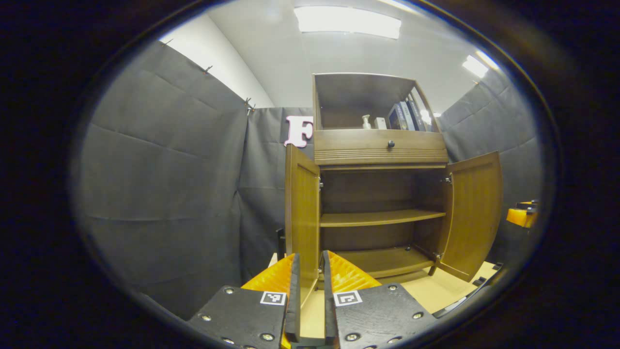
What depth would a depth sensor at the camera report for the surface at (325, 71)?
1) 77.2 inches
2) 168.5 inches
1) 77.2 inches
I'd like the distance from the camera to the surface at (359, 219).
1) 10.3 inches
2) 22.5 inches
2) 22.5 inches
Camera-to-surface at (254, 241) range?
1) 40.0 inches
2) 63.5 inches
1) 40.0 inches
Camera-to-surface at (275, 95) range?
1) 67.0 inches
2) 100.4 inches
2) 100.4 inches
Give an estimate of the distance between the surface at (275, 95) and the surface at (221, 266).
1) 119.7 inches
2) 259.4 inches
1) 119.7 inches
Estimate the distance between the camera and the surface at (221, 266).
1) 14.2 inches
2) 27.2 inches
2) 27.2 inches
